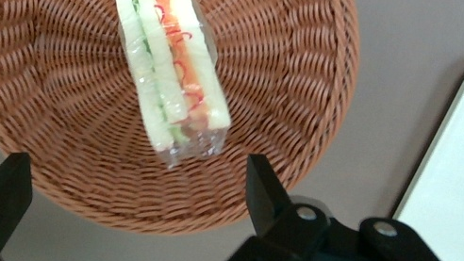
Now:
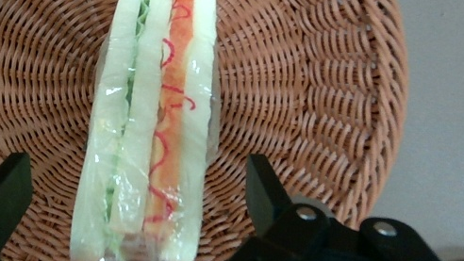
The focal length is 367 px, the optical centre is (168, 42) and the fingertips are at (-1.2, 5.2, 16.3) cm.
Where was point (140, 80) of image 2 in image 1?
[151, 37]
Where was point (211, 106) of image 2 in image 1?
[202, 30]
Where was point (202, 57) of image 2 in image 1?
[182, 3]
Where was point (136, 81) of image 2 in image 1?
[148, 39]
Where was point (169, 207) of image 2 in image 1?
[200, 97]
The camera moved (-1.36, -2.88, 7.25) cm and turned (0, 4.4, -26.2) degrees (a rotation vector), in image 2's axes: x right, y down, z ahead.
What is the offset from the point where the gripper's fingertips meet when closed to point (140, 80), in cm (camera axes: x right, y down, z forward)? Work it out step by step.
In image 1: (151, 37)
Lens distortion: small
With the camera's turn undone = (151, 37) rotated by (0, -4.4, 26.2) degrees = (128, 24)
Shift in y = 24 − 80 = -56 px
Pixels from centre = 24 − 42 = -18 px
Depth = (focal length × move down − pixels from centre × move ahead) ÷ shift = (367 × (-2.88) − (-18) × 7.25) ÷ (-56) = (-1056.96 − (-130.5)) ÷ (-56) = -926.46 ÷ (-56) = 16.5 cm
Right of the camera = (x − centre x) × depth ÷ focal length = (140 − 168) × 16.5 ÷ 367 = -1.3 cm
Down from the camera = (y − centre y) × depth ÷ focal length = (80 − 42) × 16.5 ÷ 367 = 1.7 cm
From the fingertips = (right, down, depth) − fingertips = (-1.3, 1.7, 16.5) − (-1.2, 5.2, 16.3) = (-0.1, -3.5, 0.2) cm
Would the fingertips close on that exact spot? no
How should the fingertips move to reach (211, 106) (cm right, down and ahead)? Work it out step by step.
In image 1: (202, 30)
Lens distortion: small
With the camera's turn undone = (202, 30) rotated by (0, -4.4, 26.2) degrees = (176, 40)
Shift in y = 40 − 106 = -66 px
Pixels from centre = 40 − 42 = -2 px
Depth = (focal length × move down − pixels from centre × move ahead) ÷ shift = (367 × (-2.88) − (-2) × 7.25) ÷ (-66) = (-1056.96 − (-14.5)) ÷ (-66) = -1042.46 ÷ (-66) = 15.8 cm
Right of the camera = (x − centre x) × depth ÷ focal length = (211 − 168) × 15.8 ÷ 367 = 1.9 cm
Down from the camera = (y − centre y) × depth ÷ focal length = (106 − 42) × 15.8 ÷ 367 = 2.8 cm
From the fingertips = (right, down, depth) − fingertips = (1.9, 2.8, 15.8) − (-1.2, 5.2, 16.3) = (3.1, -2.4, -0.5) cm
Would the fingertips close on that exact spot? no
